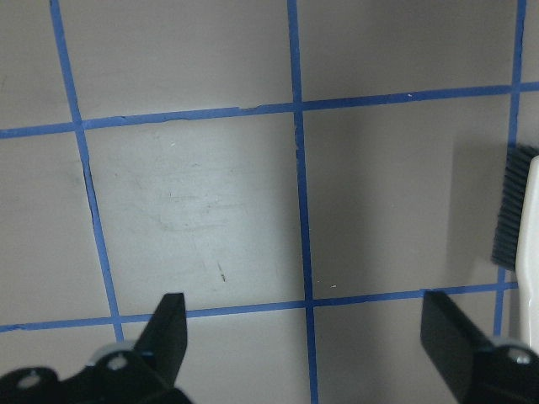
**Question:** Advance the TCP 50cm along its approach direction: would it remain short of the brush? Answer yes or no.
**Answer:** No.

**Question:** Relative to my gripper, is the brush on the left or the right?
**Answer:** right

